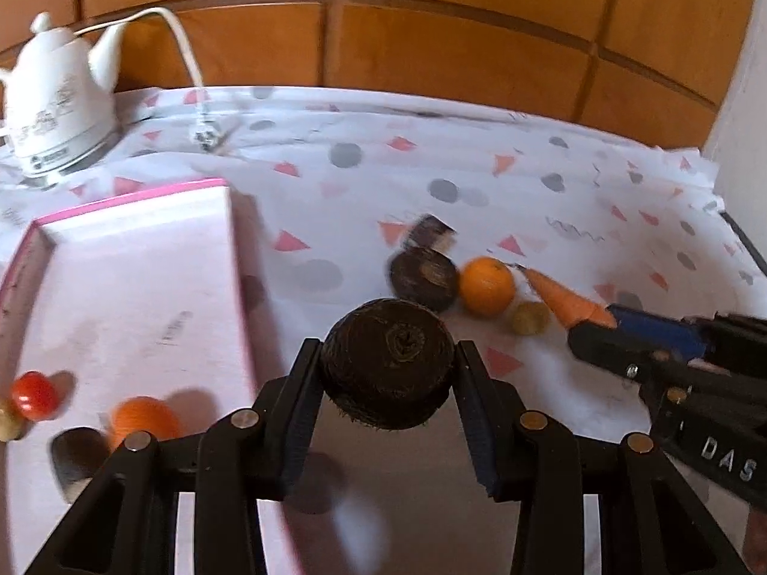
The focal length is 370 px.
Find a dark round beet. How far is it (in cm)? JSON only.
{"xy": [389, 364], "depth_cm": 10.2}
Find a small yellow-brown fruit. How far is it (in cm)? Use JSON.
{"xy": [530, 317], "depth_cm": 22.3}
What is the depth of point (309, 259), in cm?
25.9
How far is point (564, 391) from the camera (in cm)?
20.2
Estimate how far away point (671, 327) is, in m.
0.13
